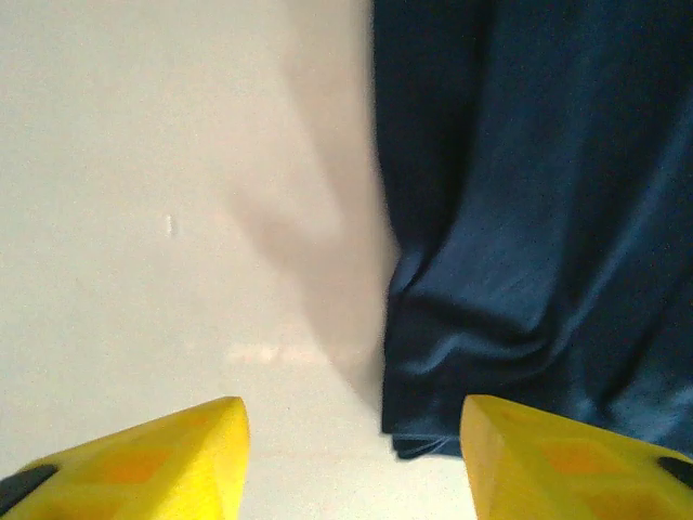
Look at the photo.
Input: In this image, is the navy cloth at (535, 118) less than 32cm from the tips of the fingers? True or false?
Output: True.
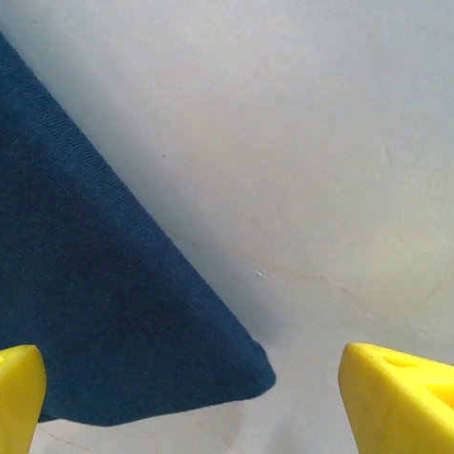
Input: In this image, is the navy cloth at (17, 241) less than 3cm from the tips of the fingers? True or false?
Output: False.
